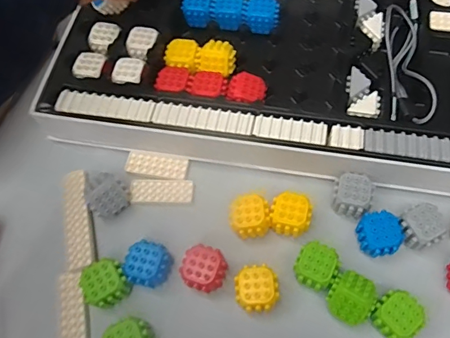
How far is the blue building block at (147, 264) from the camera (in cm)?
38.9
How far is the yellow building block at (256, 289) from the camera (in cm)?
37.6
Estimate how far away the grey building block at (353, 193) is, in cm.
40.4
